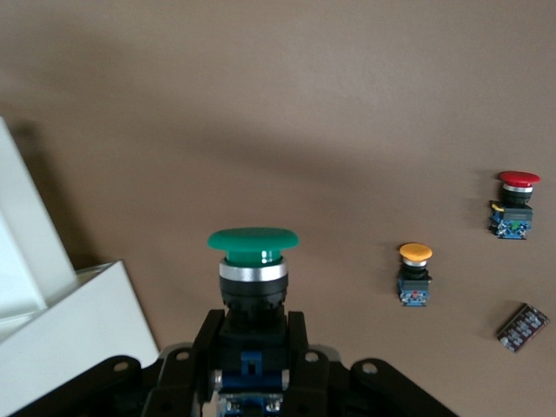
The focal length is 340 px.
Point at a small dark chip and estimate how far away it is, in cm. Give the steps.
Location: (521, 327)
Edge pixels: (503, 345), (538, 310)
Span in pixels = √((538 - 503)² + (345 - 310)²) = 49 px
Actual span ≈ 6.4 cm
Depth = focal length · actual span / span in pixels = 340 · 6.4 / 49 = 44.4 cm
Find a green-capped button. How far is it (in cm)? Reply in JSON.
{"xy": [253, 246], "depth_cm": 15.9}
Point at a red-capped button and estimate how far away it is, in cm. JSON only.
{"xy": [514, 204], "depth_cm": 39.7}
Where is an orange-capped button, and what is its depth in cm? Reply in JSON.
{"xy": [416, 274], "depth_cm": 43.4}
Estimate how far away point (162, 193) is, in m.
0.477
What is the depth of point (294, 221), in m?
0.463
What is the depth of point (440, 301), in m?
0.468
